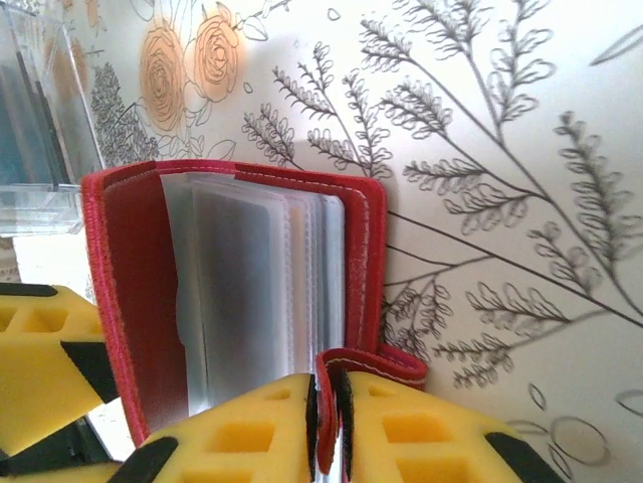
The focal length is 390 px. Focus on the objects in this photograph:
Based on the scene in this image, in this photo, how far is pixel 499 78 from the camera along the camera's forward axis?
70 mm

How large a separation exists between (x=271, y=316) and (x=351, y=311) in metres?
0.020

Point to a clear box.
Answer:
[40, 122]

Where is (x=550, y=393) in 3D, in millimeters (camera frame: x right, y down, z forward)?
(43, 29, 74)

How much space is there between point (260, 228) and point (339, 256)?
2.0 cm

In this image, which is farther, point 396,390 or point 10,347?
point 10,347

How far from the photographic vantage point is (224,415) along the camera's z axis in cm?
7.0

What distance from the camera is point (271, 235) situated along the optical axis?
0.094 m

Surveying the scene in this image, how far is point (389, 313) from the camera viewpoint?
0.097m

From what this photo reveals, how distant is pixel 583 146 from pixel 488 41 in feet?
0.081

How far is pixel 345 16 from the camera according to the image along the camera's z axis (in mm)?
90

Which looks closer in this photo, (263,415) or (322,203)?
(263,415)

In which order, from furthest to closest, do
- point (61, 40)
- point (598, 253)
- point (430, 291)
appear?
point (61, 40) → point (430, 291) → point (598, 253)

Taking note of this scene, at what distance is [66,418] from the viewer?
0.124 m

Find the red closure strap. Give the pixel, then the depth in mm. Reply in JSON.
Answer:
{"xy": [374, 364], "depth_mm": 92}

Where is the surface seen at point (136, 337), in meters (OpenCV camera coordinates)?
(-0.046, 0.023, 0.095)

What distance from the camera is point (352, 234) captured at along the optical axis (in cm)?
9.4

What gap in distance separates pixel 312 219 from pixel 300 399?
0.038 metres

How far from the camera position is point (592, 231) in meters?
0.064
